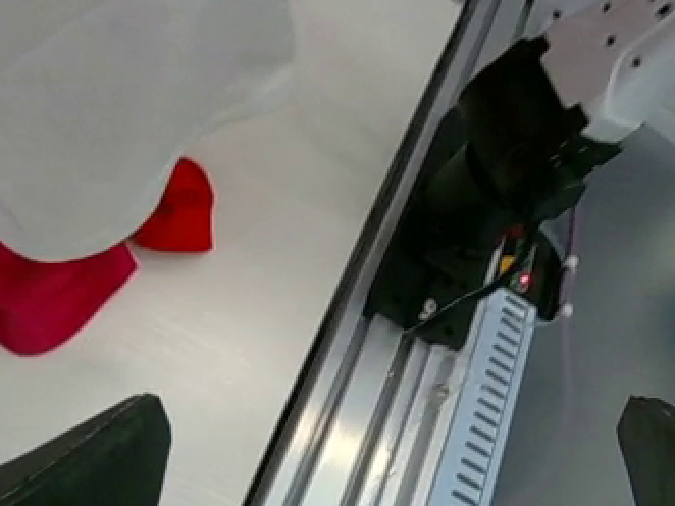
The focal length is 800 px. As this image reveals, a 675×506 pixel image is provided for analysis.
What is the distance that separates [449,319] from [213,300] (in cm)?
15.1

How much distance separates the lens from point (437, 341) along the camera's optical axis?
493 mm

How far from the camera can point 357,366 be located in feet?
1.529

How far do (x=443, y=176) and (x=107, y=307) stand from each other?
224 mm

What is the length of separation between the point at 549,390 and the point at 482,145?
0.177 m

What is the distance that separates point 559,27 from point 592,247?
230 mm

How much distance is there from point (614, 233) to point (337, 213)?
252mm

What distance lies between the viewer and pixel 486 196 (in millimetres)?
488

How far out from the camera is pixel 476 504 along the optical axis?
1.488 feet

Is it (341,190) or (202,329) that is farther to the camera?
(341,190)

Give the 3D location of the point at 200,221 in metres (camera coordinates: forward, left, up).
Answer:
(0.450, 0.074, 0.017)

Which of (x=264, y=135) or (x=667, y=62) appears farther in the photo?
(x=264, y=135)

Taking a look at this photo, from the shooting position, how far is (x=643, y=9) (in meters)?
0.396

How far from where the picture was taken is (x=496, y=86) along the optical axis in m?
0.448

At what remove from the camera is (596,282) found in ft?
1.949

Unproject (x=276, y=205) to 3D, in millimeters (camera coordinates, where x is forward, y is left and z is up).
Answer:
(499, 37, 29)

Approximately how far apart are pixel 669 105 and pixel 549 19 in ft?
0.483

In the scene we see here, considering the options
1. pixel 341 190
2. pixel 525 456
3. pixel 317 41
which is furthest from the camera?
pixel 317 41

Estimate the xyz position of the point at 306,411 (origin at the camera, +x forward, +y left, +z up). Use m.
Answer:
(0.437, 0.017, -0.088)

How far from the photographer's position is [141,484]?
0.447 ft

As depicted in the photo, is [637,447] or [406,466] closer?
[637,447]

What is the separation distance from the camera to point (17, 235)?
12.73 inches

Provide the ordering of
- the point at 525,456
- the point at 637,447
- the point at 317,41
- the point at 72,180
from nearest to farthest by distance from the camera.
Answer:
1. the point at 637,447
2. the point at 72,180
3. the point at 525,456
4. the point at 317,41
